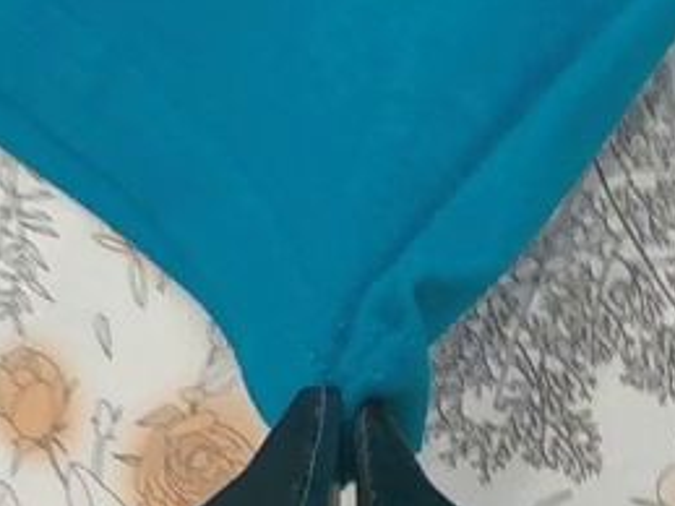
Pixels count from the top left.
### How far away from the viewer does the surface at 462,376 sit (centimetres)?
19.4 centimetres.

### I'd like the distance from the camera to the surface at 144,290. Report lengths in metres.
0.206 metres.

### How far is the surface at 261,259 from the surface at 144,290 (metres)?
0.026 metres.

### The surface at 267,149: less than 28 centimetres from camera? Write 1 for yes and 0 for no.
1

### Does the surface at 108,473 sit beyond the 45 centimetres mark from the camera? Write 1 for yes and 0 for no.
0

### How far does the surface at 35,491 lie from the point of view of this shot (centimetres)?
21.6 centimetres.

